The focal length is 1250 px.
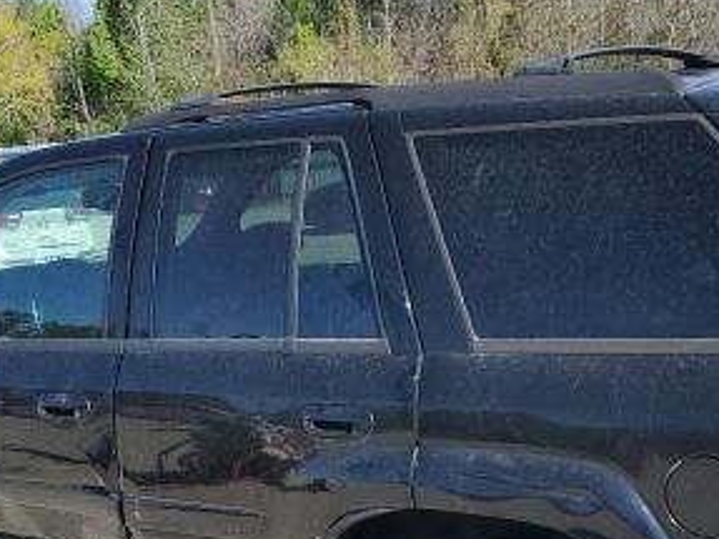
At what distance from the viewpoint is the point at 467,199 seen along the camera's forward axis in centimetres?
314

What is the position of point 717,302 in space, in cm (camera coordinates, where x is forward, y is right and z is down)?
(273, 78, 7)

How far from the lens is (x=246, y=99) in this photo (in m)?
4.13

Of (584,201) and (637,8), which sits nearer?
(584,201)

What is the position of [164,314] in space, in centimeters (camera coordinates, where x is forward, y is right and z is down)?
(368, -57, 13)

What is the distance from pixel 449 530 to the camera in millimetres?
3204

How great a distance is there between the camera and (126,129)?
13.1 feet

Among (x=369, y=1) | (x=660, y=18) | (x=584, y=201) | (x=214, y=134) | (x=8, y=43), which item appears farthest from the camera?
(x=8, y=43)

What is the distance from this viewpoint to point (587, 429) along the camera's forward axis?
2819 mm

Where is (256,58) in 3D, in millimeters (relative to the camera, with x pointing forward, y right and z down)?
(49494, -3987, -8123)

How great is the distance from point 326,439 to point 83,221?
4.15 ft

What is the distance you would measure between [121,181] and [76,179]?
0.24m

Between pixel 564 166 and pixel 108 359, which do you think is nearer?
pixel 564 166

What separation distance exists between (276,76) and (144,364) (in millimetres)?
41931

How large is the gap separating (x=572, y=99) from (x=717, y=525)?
42.0 inches

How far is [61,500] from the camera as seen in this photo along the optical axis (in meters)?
3.87

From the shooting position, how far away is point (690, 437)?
2.69m

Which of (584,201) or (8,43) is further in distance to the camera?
(8,43)

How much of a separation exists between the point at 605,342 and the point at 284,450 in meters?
0.93

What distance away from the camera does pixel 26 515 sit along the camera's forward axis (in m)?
4.00

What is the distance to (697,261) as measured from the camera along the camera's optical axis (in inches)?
109

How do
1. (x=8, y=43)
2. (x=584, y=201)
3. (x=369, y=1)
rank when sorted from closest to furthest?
1. (x=584, y=201)
2. (x=369, y=1)
3. (x=8, y=43)

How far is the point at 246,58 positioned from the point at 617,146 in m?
47.6
